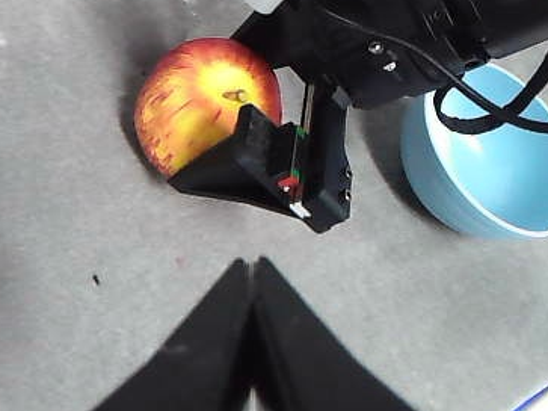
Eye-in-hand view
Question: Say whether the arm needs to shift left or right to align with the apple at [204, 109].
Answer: left

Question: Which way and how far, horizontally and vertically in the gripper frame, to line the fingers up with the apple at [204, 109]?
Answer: Left: 2.4 centimetres and down: 4.3 centimetres.

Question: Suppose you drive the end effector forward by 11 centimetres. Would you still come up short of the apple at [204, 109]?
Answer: Yes.

